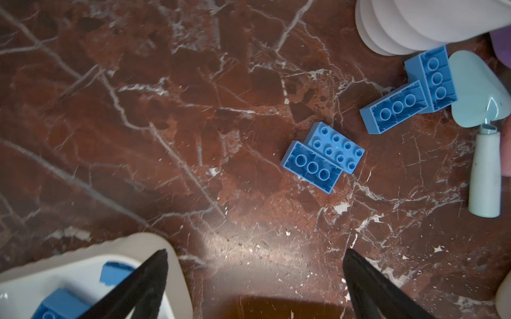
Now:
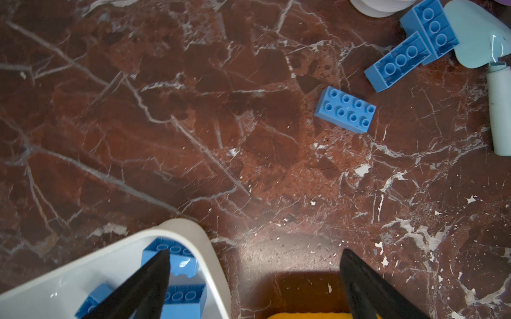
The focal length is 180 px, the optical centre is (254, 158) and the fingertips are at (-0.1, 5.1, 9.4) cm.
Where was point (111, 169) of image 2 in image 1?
[78, 170]
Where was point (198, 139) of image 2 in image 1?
[177, 153]
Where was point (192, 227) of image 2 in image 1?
[160, 244]
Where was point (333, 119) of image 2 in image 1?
[320, 156]
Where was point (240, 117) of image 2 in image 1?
[225, 136]
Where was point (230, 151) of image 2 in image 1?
[209, 170]
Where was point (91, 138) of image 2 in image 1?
[56, 134]
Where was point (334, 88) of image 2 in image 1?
[326, 125]
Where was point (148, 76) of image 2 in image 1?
[128, 76]
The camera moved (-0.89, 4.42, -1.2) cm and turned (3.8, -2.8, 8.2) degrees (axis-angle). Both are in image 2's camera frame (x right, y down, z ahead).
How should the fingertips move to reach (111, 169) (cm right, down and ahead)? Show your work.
Same point in image 1: (78, 170)
Lens distortion: small
Corrected for the turn = (78, 170) rotated by (-3.8, 2.8, -8.2) degrees = (97, 205)
Shift in y = 205 − 169 = 36 px
Pixels from centre = 205 − 158 = 47 px
Depth = (focal length × move down − pixels from centre × move ahead) ÷ shift = (180 × 4.42 − 47 × (-1.2)) ÷ 36 = (795.6 − (-56.4)) ÷ 36 = 852 ÷ 36 = 23.7 cm
Right of the camera ≈ -18.9 cm
Down from the camera ≈ 1.3 cm
From the fingertips = (right, down, depth) − fingertips = (-18.9, 1.3, 23.7) − (-0.1, 5.1, 9.4) = (-18.8, -3.8, 14.3) cm
Between the fingers? no
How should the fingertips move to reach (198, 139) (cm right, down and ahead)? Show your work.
Same point in image 1: (177, 153)
Lens distortion: small
Corrected for the turn = (177, 153) rotated by (-3.8, 2.8, -8.2) degrees = (188, 175)
Shift in y = 175 − 139 = 36 px
Pixels from centre = 175 − 158 = 17 px
Depth = (focal length × move down − pixels from centre × move ahead) ÷ shift = (180 × 4.42 − 17 × (-1.2)) ÷ 36 = (795.6 − (-20.4)) ÷ 36 = 816 ÷ 36 = 22.7 cm
Right of the camera = (x − centre x) × depth ÷ focal length = (198 − 254) × 22.7 ÷ 180 = -7.1 cm
Down from the camera = (y − centre y) × depth ÷ focal length = (139 − 158) × 22.7 ÷ 180 = -2.4 cm
From the fingertips = (right, down, depth) − fingertips = (-7.1, -2.4, 22.7) − (-0.1, 5.1, 9.4) = (-7.0, -7.5, 13.3) cm
Between the fingers? no
